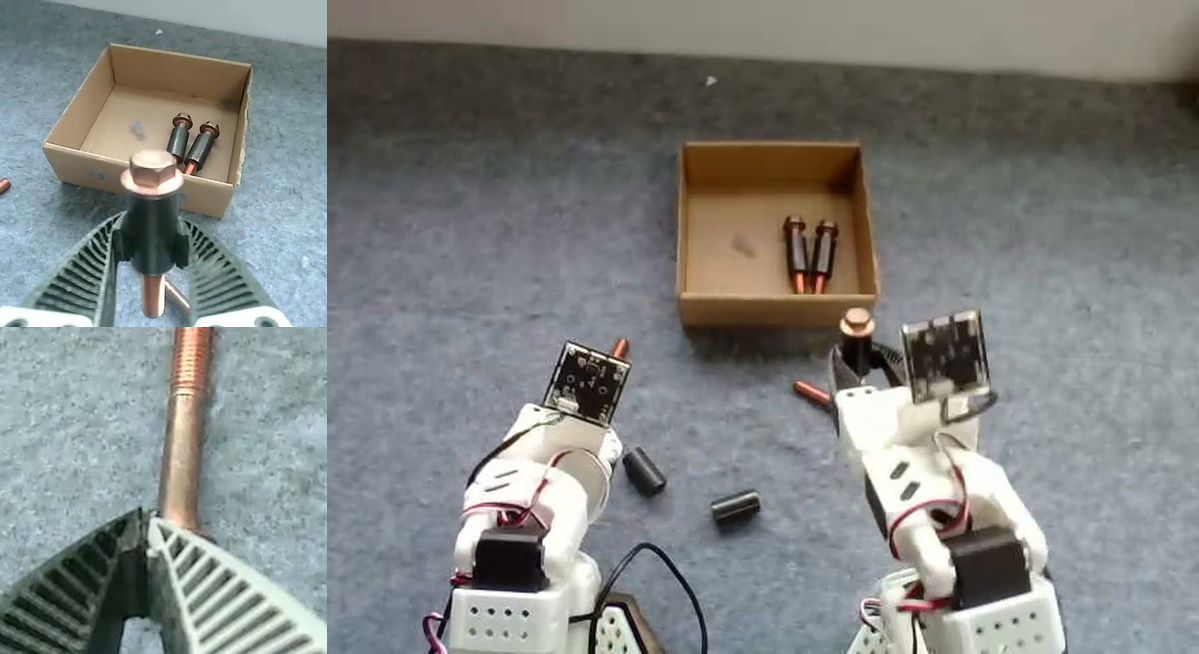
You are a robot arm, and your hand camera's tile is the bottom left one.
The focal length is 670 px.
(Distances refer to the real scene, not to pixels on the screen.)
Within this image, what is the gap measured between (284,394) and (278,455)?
0.02m

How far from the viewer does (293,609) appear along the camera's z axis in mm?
100

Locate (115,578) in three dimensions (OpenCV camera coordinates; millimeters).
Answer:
(-8, 15, 116)

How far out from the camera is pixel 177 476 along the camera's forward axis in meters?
0.16

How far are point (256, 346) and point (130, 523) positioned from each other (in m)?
0.07

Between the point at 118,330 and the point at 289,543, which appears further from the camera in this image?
the point at 118,330

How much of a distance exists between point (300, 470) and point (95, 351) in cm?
6.9

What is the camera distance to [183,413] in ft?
0.55

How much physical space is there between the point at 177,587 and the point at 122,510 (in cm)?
6.9

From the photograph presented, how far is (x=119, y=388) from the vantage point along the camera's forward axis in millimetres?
186

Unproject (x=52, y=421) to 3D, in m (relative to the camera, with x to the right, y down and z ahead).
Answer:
(-0.031, -0.019, 0.188)

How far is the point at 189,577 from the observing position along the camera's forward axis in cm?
11.2

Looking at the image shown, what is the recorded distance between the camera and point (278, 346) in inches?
6.92

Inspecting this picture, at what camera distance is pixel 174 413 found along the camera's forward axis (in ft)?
0.56

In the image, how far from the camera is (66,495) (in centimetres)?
18.2

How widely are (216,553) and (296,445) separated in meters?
0.06

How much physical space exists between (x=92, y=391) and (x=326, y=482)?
0.228 feet

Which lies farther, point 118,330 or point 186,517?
point 118,330

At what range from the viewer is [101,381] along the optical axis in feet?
0.61

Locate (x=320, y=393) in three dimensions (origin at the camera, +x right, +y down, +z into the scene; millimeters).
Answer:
(40, -25, 170)
